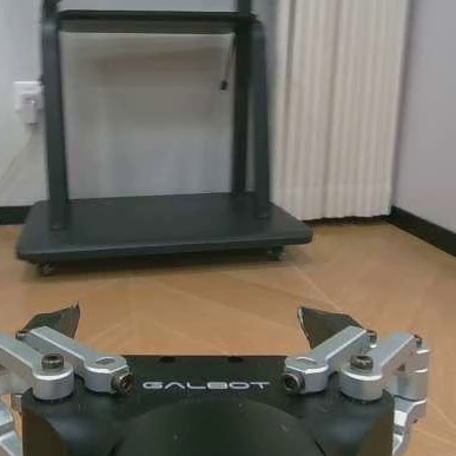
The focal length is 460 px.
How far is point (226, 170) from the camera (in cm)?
148.8
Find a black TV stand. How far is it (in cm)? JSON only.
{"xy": [64, 229], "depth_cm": 112.4}
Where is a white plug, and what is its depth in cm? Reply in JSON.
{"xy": [27, 91], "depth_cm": 134.4}
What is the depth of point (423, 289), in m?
1.00
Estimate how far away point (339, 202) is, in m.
1.39
